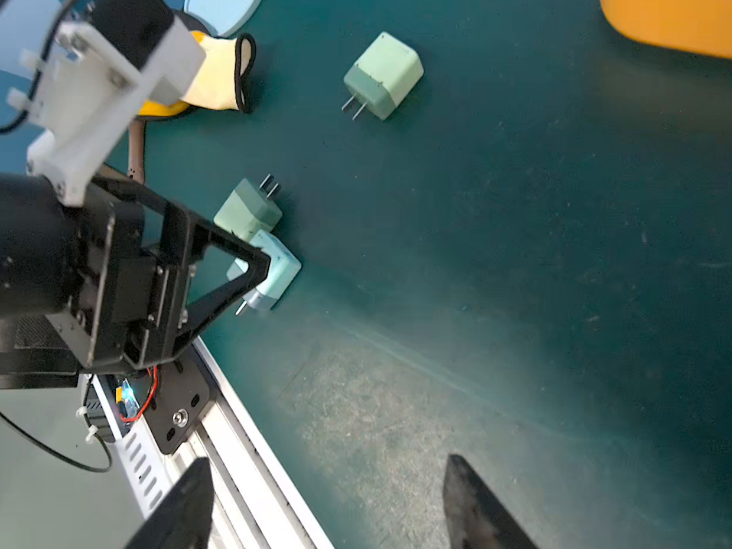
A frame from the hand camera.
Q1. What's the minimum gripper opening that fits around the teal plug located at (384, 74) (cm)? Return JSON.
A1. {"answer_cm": 4.5}

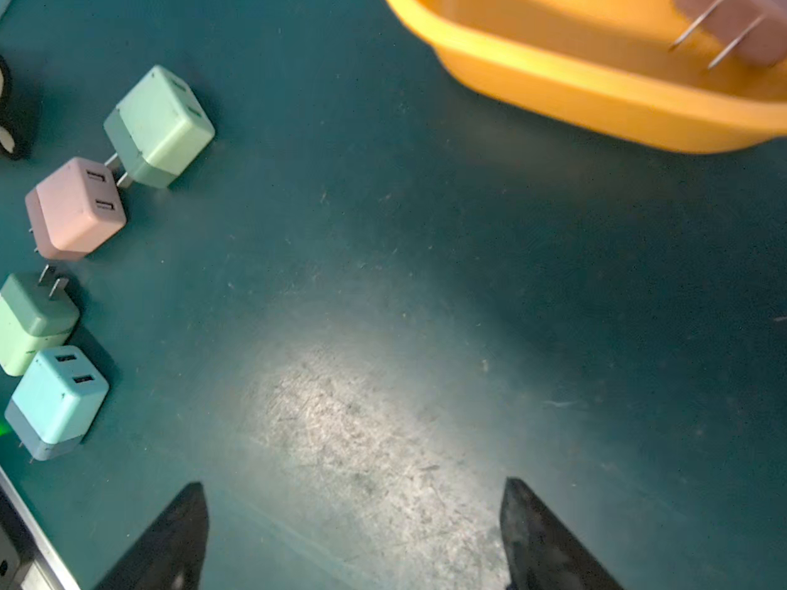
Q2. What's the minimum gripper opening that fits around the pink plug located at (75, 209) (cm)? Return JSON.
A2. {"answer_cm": 5.2}

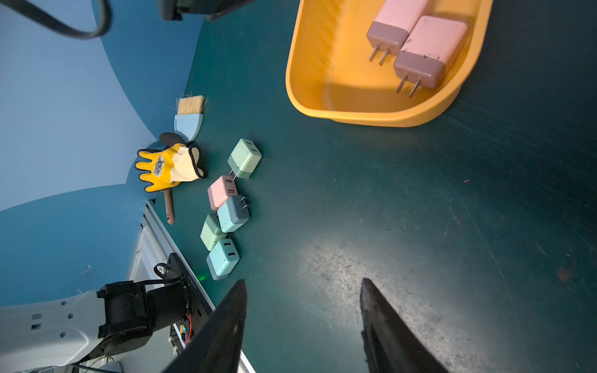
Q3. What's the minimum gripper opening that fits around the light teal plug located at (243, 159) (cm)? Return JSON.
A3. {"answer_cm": 4.5}

